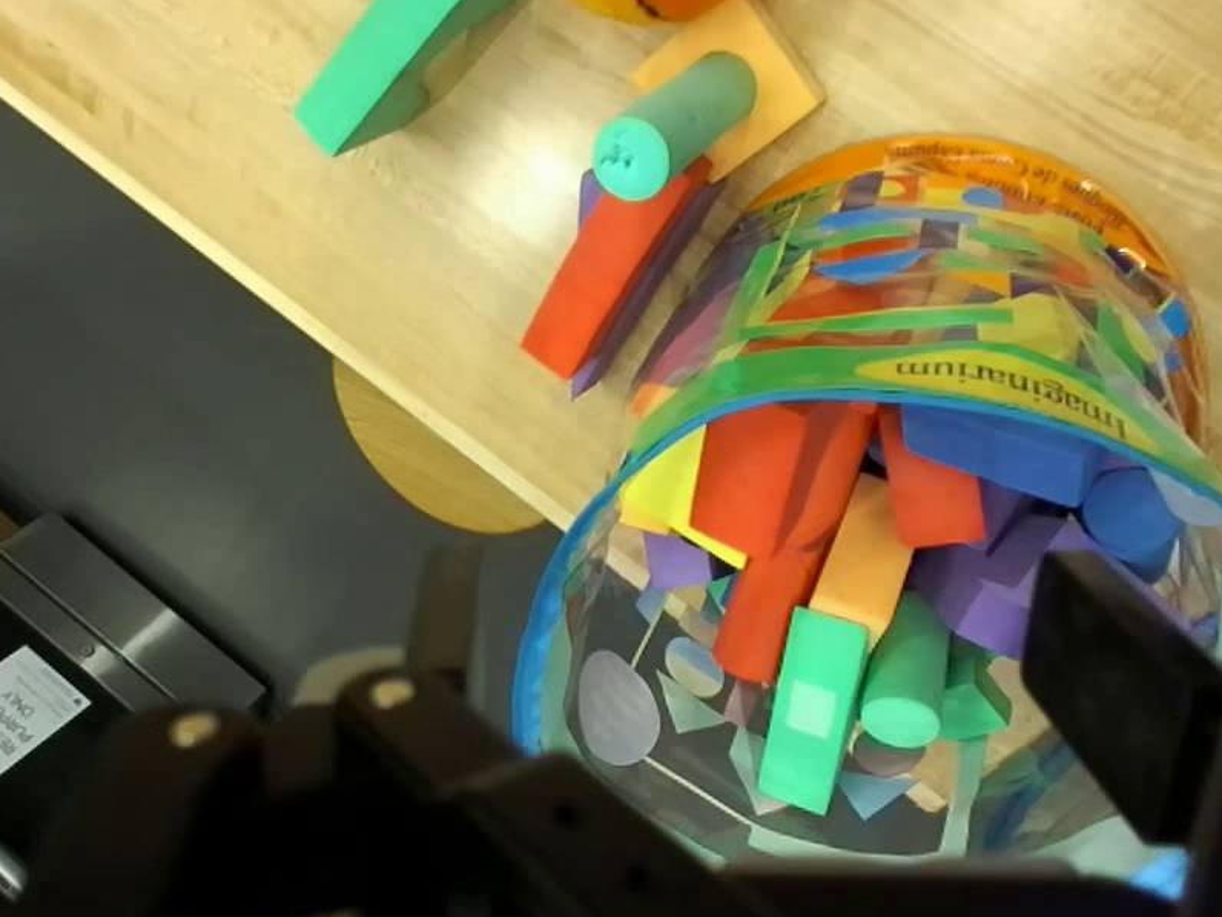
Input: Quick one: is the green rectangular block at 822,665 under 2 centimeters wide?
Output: No.
